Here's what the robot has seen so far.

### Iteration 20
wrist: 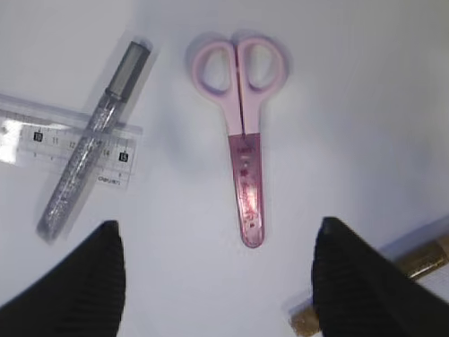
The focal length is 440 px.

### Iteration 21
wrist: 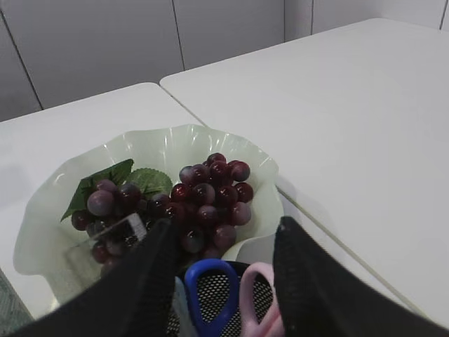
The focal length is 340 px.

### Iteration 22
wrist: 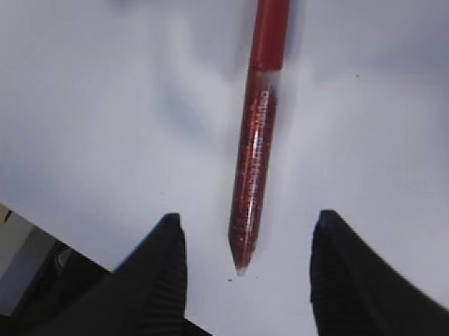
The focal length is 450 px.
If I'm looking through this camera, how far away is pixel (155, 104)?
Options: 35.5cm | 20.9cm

20.9cm

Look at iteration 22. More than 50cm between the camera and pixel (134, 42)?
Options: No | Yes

No

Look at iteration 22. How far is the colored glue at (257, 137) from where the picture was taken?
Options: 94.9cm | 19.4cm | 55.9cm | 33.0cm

19.4cm

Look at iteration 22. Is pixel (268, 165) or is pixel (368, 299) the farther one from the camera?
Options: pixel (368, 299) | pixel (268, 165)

pixel (268, 165)

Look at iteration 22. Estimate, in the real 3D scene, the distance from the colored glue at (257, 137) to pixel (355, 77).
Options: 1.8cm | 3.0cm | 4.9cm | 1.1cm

4.9cm

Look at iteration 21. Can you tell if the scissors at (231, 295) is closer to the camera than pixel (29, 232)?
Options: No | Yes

Yes

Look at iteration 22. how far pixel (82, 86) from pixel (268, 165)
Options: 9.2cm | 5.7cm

9.2cm

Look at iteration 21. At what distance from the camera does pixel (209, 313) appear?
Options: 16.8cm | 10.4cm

16.8cm

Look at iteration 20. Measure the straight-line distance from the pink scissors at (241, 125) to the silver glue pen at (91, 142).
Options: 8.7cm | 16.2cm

8.7cm

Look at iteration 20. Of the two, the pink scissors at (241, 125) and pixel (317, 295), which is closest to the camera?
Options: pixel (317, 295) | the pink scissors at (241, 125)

pixel (317, 295)

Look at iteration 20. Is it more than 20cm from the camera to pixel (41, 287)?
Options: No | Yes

No

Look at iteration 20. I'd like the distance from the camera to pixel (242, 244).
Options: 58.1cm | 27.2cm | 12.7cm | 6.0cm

27.2cm

